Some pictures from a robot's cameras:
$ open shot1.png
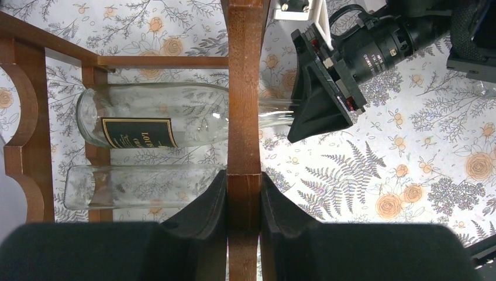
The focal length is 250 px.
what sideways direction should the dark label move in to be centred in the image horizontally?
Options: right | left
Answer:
right
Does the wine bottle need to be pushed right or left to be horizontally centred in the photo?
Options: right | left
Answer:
right
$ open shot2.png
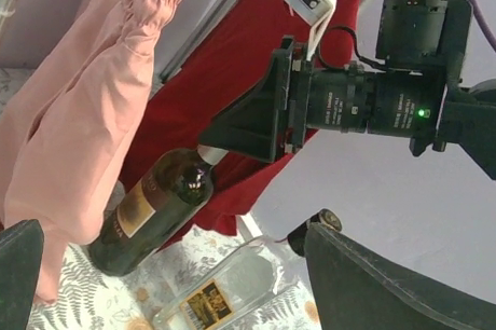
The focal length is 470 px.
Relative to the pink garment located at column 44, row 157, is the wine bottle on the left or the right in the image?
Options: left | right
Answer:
right
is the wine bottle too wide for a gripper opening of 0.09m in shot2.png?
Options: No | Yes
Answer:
No
